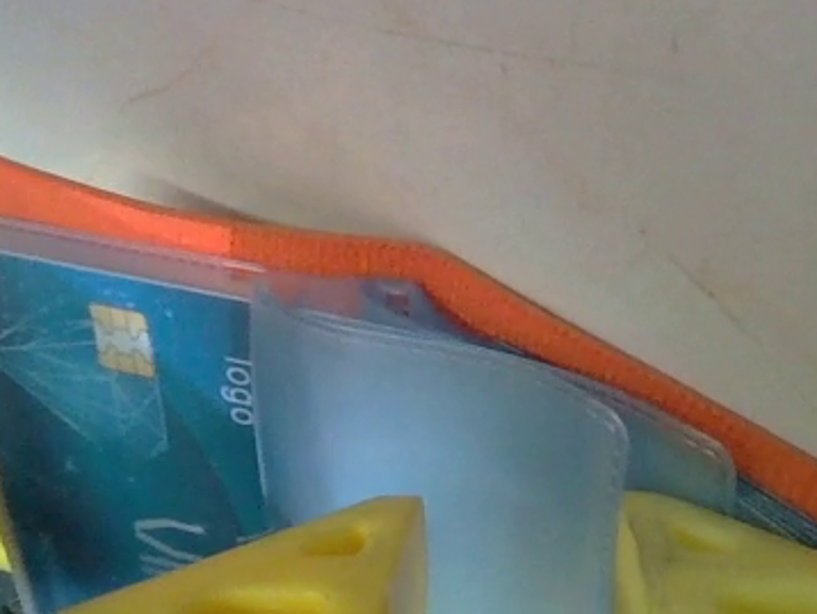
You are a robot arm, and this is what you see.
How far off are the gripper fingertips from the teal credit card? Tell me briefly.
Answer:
approx 66 millimetres
